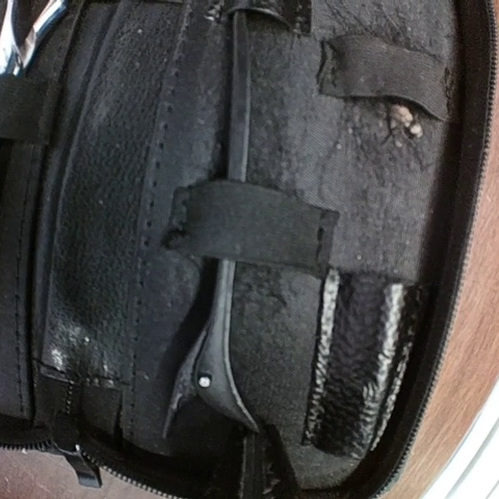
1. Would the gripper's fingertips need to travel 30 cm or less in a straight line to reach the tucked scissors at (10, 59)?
Yes
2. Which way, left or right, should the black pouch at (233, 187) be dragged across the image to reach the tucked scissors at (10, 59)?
Left
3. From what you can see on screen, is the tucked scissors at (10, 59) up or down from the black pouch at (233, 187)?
Up
